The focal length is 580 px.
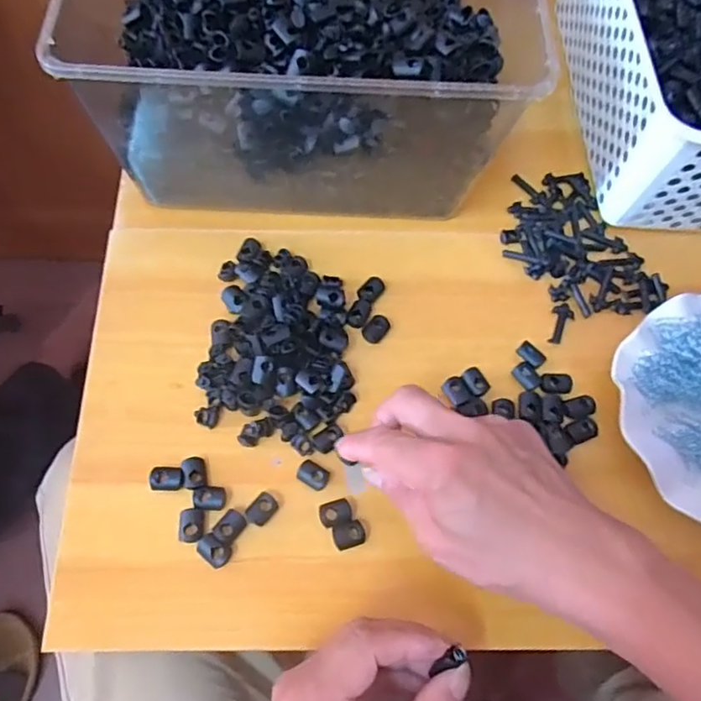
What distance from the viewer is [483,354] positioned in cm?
42.8

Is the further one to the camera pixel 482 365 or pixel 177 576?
pixel 482 365

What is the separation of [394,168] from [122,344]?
0.760 feet

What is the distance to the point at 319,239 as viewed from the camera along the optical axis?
1.514 ft

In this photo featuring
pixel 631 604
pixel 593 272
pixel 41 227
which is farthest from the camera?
pixel 41 227

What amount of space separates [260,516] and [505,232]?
290 millimetres

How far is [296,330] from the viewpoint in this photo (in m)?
0.403

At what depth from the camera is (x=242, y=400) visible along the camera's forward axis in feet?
1.266

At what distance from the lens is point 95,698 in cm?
35.2

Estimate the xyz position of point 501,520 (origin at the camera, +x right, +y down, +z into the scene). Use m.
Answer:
(0.071, 0.081, 0.279)

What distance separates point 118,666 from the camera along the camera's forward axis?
356mm

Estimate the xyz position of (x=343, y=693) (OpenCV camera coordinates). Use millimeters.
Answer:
(-3, 159, 265)

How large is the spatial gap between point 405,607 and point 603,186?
0.352m

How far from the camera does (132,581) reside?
33.7cm

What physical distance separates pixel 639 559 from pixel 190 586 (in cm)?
24.3

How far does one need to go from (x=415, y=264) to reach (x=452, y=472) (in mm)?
213

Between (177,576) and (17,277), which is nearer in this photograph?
(177,576)

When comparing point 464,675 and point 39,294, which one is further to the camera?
point 39,294

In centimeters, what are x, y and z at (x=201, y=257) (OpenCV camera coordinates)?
(-11.4, -7.1, 44.2)

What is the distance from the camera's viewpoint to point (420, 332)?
43.6 centimetres

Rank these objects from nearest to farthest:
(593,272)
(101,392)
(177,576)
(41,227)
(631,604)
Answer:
1. (631,604)
2. (177,576)
3. (101,392)
4. (593,272)
5. (41,227)

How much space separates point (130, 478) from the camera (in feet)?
1.189
